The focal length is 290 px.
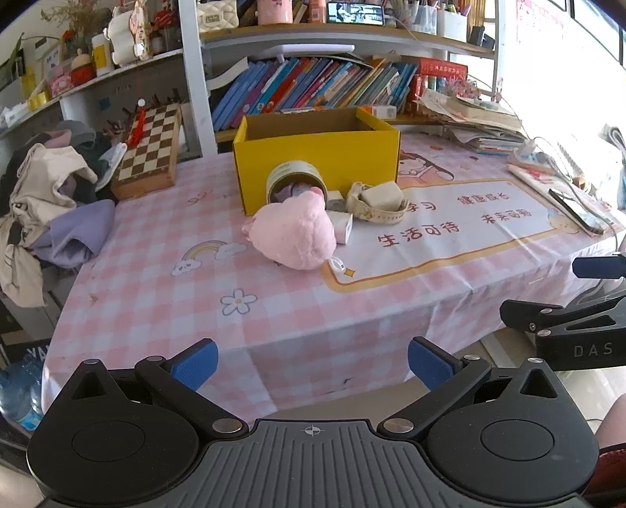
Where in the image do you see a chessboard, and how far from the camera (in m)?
(150,148), 0.542 m

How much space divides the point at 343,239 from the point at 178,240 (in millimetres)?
238

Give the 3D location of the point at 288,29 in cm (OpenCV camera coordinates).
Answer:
(-6.4, -59.9, 54.4)

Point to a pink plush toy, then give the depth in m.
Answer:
[294,234], 0.293 m

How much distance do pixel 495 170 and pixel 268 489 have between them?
749mm

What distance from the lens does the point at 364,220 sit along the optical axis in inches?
16.23

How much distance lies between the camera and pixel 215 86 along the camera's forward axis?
23.84 inches

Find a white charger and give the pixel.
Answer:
(342, 226)

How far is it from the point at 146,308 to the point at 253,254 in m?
0.149

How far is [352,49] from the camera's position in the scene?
592mm

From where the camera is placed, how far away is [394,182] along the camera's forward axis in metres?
0.393

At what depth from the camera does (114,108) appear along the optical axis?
2.353 ft

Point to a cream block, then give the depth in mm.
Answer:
(384,195), 386 mm

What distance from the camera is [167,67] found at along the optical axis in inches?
27.47

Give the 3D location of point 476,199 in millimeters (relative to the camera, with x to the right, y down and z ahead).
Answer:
(295, -127, 462)

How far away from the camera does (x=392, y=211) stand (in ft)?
1.306

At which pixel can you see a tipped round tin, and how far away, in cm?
(295,181), 37.7 cm

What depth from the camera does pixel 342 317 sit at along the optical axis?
0.930 feet

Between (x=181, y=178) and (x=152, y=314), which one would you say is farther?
(x=181, y=178)

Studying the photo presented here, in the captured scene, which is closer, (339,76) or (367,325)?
(367,325)

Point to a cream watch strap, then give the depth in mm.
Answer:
(377, 213), 384 mm

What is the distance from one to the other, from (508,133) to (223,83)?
2.546 ft

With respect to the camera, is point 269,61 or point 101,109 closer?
point 269,61
